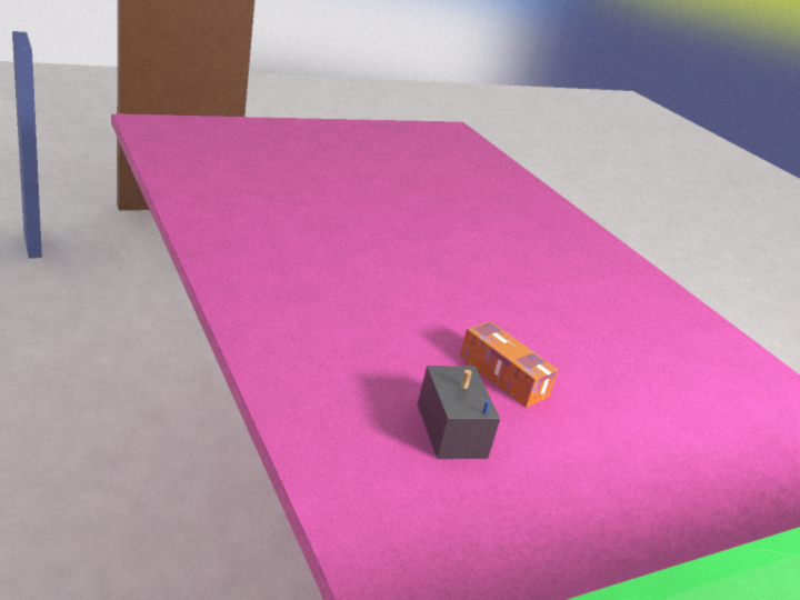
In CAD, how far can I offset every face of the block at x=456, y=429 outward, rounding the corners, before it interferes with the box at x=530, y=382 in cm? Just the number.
9

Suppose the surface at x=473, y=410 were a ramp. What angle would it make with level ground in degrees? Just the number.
0

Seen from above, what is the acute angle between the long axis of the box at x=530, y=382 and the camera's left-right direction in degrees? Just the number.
50

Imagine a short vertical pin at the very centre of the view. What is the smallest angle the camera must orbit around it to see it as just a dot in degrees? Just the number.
60

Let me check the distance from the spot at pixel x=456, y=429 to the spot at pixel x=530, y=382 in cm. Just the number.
20

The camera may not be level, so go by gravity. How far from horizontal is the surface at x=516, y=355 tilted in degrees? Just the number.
0

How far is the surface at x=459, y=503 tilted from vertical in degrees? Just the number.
90

